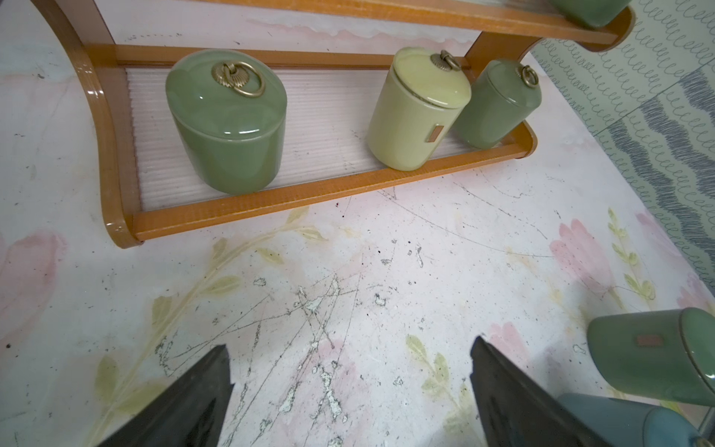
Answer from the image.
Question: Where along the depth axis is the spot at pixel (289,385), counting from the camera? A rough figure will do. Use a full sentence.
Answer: From where the picture was taken, the spot at pixel (289,385) is about 19 cm away.

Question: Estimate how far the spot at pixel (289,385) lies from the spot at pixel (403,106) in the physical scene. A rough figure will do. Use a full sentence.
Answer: Measured in 3D, the distance from the spot at pixel (403,106) to the spot at pixel (289,385) is 24 cm.

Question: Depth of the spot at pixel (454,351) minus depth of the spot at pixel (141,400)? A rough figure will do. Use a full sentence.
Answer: The depth of the spot at pixel (454,351) minus the depth of the spot at pixel (141,400) comes out to 8 cm.

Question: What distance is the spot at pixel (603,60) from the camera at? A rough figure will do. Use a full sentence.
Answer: Judging by eye, the spot at pixel (603,60) is 53 cm from the camera.

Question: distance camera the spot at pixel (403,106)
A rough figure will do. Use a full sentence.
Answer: Seen from the camera, the spot at pixel (403,106) lies at a depth of 22 cm.

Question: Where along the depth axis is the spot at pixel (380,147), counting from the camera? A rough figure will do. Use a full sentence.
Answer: In this image, the depth of the spot at pixel (380,147) is roughly 27 cm.

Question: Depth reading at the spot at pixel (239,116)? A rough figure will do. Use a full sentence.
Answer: The estimated depth of the spot at pixel (239,116) from the camera is 16 cm.

